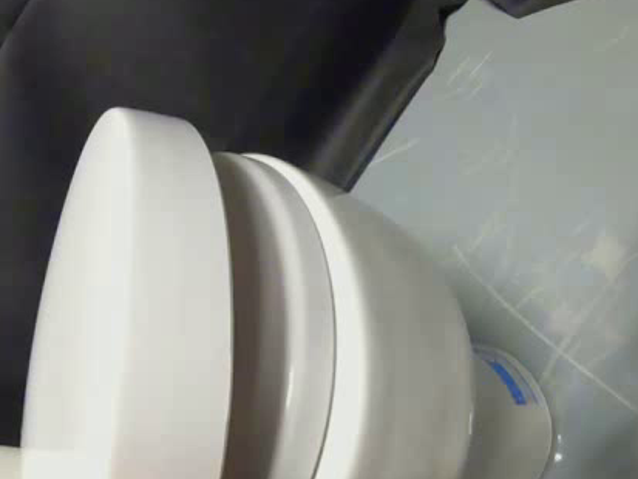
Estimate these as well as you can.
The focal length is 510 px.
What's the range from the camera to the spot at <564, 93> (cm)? Somewhere near 69.1 centimetres.
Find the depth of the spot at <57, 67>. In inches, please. Estimated at 24.4 inches.
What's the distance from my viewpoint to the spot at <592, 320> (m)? 0.537 metres, roughly.
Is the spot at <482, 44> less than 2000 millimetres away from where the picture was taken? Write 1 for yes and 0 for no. 1
